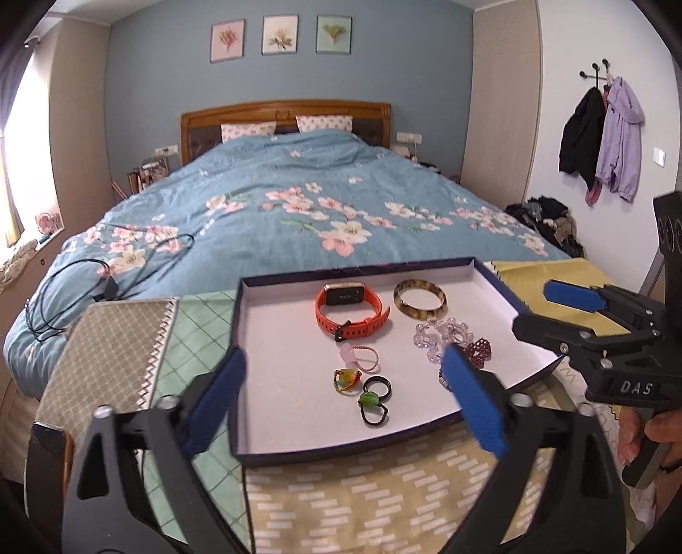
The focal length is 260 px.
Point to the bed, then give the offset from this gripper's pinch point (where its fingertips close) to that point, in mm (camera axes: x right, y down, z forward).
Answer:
(299,205), offset (-116, -215, 529)

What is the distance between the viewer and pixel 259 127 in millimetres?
1702

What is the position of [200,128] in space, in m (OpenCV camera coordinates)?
(-1.175, -1.206, 1.676)

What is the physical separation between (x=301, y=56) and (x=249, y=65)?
43.4cm

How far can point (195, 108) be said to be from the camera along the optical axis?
64.42 inches

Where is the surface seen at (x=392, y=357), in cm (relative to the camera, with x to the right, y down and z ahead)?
(4.4, 7.5, 22.8)

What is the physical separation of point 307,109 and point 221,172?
111.2 cm

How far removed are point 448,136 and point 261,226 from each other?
242.2cm

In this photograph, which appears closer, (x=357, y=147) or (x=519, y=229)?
(x=519, y=229)

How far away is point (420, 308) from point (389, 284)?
0.173 feet

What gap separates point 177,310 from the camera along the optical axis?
25.7 centimetres

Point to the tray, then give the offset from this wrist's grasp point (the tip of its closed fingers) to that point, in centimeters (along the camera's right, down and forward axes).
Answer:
[273,350], offset (-6.4, 3.4, 9.7)

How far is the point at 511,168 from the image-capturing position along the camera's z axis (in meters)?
1.711

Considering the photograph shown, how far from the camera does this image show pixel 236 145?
1.571m

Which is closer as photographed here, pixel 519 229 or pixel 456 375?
pixel 456 375

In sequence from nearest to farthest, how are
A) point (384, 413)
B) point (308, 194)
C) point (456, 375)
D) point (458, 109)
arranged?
point (456, 375) < point (384, 413) < point (308, 194) < point (458, 109)

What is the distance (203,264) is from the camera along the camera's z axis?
43.6cm

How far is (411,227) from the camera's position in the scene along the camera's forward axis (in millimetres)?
680

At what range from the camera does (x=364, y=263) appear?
498mm
